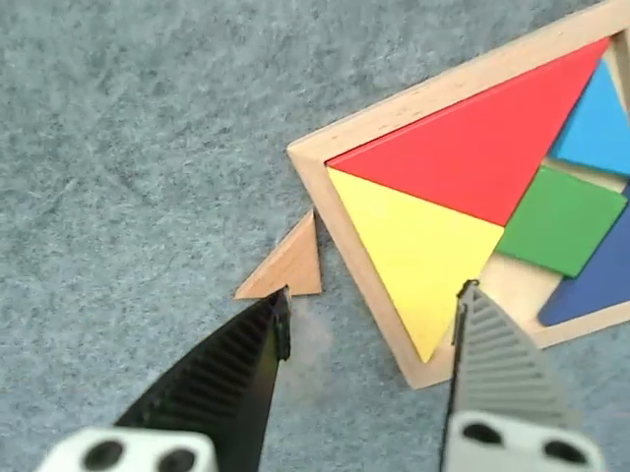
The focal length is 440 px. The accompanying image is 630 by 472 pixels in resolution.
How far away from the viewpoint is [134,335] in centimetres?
19.3

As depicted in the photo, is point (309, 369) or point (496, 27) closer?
point (496, 27)

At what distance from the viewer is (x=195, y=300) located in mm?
185

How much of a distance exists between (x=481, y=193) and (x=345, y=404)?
0.386 ft

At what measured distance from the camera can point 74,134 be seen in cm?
15.6

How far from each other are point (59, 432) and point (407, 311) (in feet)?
0.595

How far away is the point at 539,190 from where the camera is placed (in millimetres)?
152

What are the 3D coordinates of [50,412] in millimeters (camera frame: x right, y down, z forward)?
(-127, 84, 214)

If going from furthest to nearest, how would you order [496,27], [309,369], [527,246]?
[309,369] > [527,246] > [496,27]

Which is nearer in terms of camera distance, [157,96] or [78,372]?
[157,96]

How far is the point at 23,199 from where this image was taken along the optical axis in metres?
0.167

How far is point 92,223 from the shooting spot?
17.1cm

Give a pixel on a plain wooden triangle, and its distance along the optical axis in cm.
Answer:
(289,267), 16.7 cm

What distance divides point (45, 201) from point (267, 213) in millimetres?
83

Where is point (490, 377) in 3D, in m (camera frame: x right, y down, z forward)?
(0.034, 0.027, 0.087)

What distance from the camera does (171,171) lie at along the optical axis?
0.530ft

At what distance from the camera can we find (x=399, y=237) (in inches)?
6.32

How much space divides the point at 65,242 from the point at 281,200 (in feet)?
0.283
